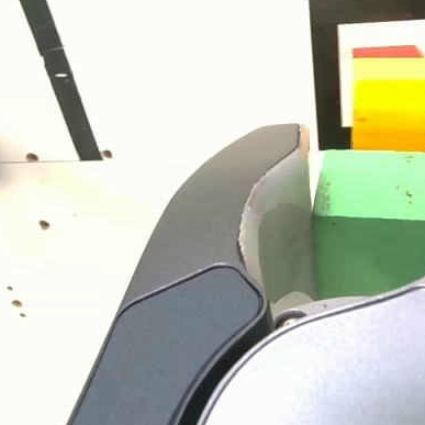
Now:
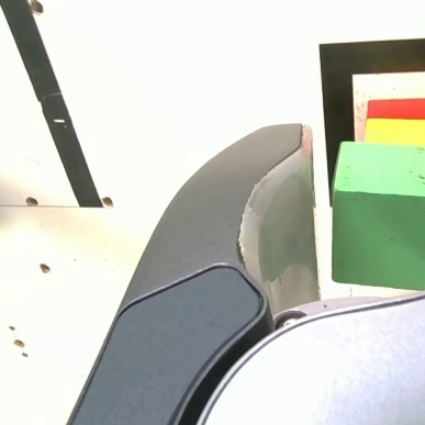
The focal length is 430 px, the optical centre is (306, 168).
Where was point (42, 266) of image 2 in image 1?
[41, 222]
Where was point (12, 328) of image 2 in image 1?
[10, 289]
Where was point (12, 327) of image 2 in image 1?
[10, 288]
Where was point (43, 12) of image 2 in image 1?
out of view
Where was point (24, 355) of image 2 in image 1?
[22, 315]
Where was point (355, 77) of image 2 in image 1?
[340, 27]
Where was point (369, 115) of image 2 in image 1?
[354, 62]
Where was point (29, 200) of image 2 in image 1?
[29, 156]
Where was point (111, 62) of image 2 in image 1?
[113, 16]
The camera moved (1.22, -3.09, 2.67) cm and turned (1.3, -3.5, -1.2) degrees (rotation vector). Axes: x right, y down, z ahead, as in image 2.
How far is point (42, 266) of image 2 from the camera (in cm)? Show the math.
Same point in image 1: (41, 222)
Lens distortion: small
Corrected for the turn = (41, 222) rotated by (-1.3, 3.5, 1.2) degrees = (74, 225)
Parallax in y = 225 - 266 = -41 px
Pixels from centre = 225 - 168 = 57 px
Depth = (focal length * move down - pixels from centre * move ahead) / parallax = (430 * (-3.09) - 57 * 2.67) / (-41) = (-1328.7 - 152.19) / (-41) = -1480.89 / (-41) = 36.1 cm
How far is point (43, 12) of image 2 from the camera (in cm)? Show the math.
Same point in image 1: out of view, so can't triangulate
Depth ~ 25.4 cm
